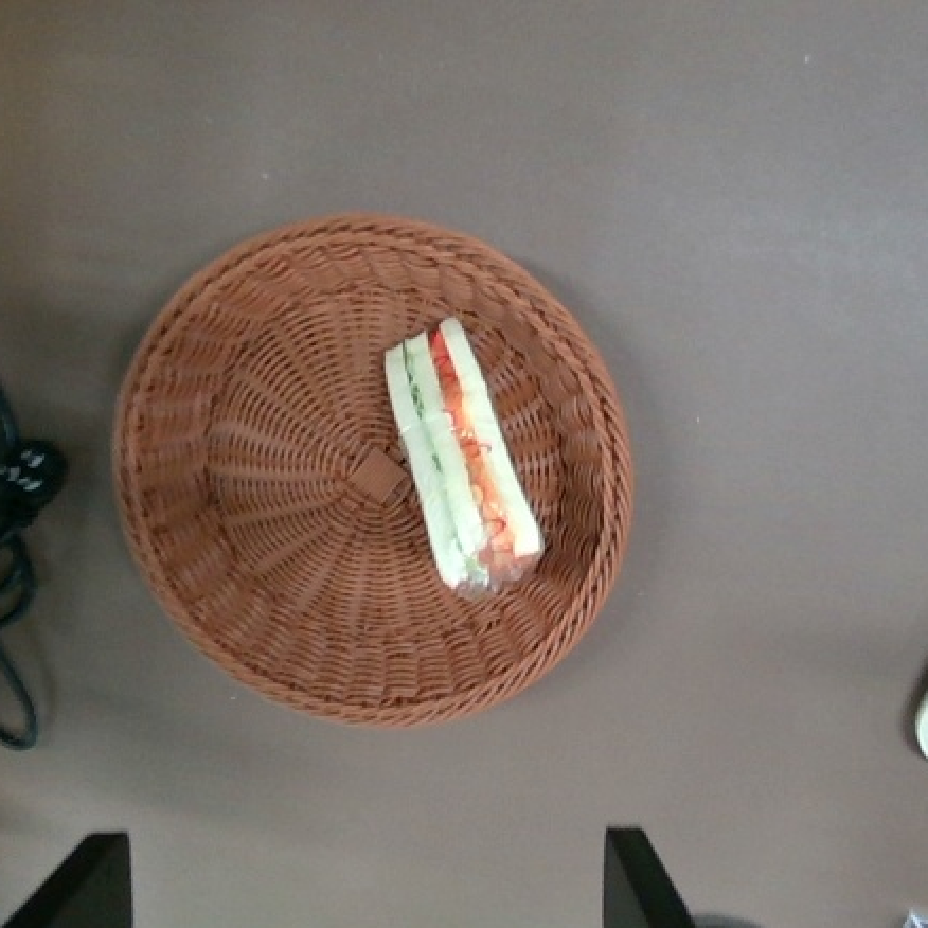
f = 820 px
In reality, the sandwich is 47 mm wide.
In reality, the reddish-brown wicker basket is 288 mm wide.
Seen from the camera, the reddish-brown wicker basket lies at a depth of 504 mm.
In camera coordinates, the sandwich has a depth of 384 mm.
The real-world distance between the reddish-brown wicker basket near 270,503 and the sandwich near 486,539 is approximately 180 mm.
